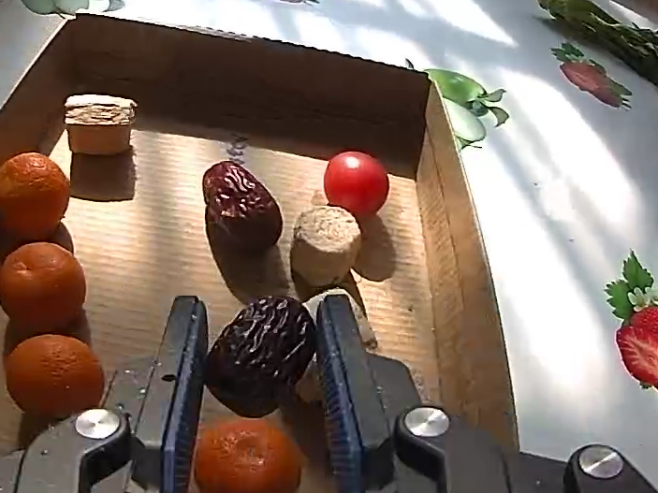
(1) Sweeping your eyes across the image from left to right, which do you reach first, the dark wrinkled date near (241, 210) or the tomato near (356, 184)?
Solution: the dark wrinkled date
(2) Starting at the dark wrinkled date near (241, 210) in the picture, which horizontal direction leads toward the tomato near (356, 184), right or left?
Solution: right
